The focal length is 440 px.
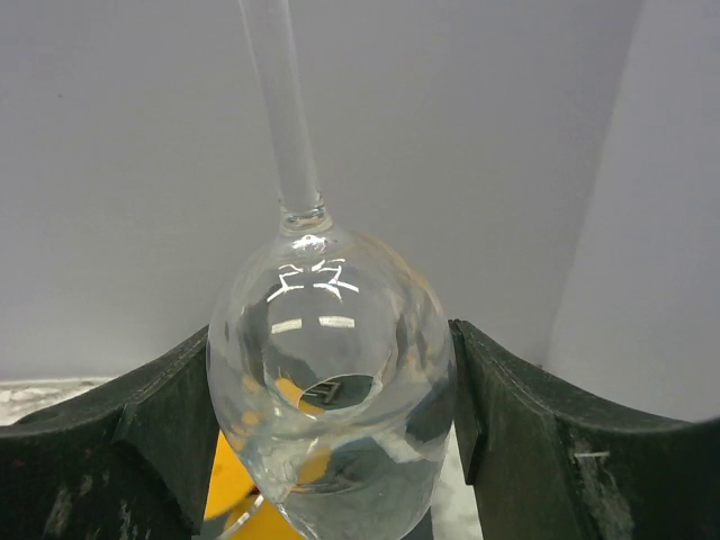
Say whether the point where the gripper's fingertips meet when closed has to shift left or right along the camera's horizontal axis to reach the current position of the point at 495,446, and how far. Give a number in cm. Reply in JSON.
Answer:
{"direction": "right", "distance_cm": 3.6}

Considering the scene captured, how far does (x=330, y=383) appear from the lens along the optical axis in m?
0.095

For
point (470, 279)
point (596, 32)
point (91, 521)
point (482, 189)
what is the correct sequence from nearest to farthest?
1. point (91, 521)
2. point (596, 32)
3. point (482, 189)
4. point (470, 279)

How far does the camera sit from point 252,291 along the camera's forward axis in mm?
100

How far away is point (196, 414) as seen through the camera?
0.354 ft

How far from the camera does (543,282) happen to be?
657mm

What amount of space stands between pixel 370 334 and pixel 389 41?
43.9 cm

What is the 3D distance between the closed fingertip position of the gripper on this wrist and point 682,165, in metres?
0.402

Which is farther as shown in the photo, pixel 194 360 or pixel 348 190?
pixel 348 190

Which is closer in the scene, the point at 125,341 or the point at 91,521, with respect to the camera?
the point at 91,521

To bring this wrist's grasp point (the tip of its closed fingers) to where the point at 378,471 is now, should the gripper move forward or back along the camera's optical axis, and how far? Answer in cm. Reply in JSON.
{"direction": "back", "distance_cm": 4.4}

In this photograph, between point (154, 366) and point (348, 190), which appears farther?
point (348, 190)

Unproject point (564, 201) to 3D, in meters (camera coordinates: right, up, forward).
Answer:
(0.261, 0.093, 0.570)

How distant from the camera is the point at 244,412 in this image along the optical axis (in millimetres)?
99

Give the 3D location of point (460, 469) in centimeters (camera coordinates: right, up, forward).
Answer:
(14.0, -28.4, 63.3)

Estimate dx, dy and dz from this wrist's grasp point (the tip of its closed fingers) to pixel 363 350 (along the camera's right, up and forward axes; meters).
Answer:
(0.006, 0.003, -0.053)

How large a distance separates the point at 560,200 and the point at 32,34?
2.073ft

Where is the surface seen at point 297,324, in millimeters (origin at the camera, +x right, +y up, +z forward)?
(-14, -11, 95)

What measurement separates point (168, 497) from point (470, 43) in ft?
1.593

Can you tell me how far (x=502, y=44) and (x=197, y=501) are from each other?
0.490 meters

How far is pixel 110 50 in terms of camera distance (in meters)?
0.464

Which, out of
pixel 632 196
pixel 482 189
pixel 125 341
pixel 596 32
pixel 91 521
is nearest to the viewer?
pixel 91 521

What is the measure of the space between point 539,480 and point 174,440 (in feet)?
0.244

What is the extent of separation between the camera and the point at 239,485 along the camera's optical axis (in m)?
0.285

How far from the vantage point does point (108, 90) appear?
1.609 feet

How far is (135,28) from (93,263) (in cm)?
34.9

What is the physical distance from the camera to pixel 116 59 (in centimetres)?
46.9
